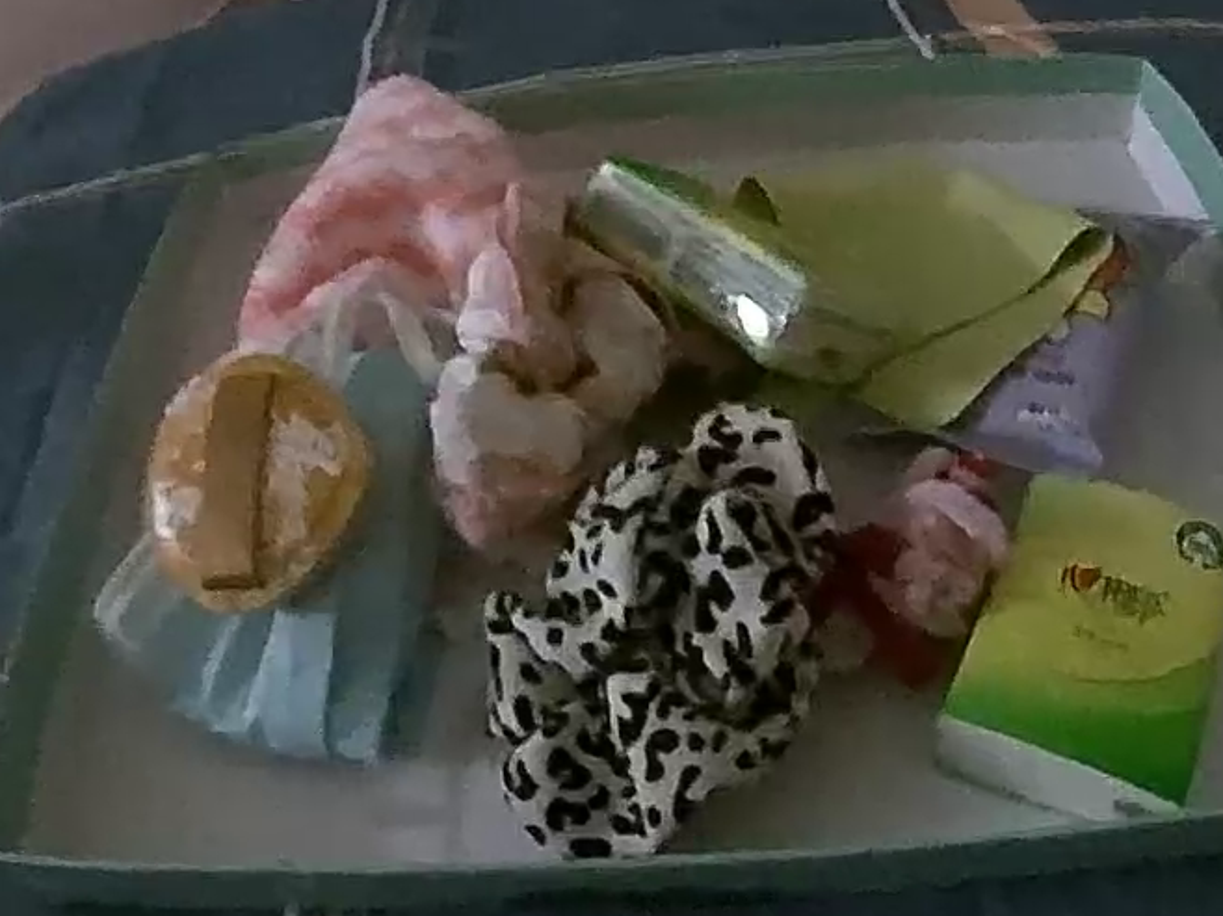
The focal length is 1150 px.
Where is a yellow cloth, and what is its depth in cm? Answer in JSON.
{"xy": [911, 266], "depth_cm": 26.6}
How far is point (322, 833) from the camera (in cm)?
22.5
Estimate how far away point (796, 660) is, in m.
0.204
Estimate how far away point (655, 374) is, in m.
0.235
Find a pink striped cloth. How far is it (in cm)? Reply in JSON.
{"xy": [383, 203], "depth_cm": 25.6}
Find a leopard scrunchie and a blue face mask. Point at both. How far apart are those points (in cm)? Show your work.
Leopard scrunchie: pixel (662, 621), depth ≈ 20.2 cm
Blue face mask: pixel (300, 669), depth ≈ 22.3 cm
Offset in the image plane ≈ 7.3 cm
Depth offset = 22.3 - 20.2 = 2.1 cm
Distance = √(offset in the image plane² + depth offset²) = √(7.3² + 2.1²) = 7.6 cm
